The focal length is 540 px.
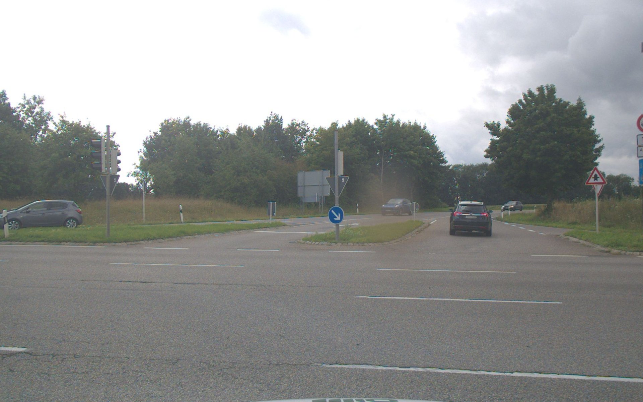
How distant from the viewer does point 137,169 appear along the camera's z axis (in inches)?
1843

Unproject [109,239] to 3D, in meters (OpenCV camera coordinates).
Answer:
(-7.39, 1.34, 18.37)

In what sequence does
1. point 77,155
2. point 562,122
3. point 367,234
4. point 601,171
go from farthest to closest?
point 562,122 > point 77,155 > point 601,171 > point 367,234

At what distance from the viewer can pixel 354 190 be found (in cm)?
6232

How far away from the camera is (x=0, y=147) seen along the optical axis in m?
41.7

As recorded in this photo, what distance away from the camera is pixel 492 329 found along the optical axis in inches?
249

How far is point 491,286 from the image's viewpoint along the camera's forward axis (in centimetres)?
936

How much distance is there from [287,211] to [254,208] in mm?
3019

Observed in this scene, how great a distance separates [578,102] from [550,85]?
8.95 ft

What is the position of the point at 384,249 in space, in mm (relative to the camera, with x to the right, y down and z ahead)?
(1770, 1509, 16419)

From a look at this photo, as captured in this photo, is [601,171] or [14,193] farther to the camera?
[14,193]

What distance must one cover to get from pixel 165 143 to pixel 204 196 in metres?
14.7

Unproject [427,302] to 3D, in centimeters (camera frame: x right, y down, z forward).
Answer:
(149, 147, 801)

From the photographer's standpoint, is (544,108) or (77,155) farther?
(544,108)

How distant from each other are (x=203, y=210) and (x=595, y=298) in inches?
1457

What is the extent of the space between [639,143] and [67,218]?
82.4 ft

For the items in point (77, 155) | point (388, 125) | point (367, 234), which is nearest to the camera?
point (367, 234)

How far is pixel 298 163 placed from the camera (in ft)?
186

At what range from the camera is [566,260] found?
1377cm

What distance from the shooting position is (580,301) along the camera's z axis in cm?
804

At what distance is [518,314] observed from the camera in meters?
7.14

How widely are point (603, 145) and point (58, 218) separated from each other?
57.4 meters

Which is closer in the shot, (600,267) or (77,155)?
(600,267)
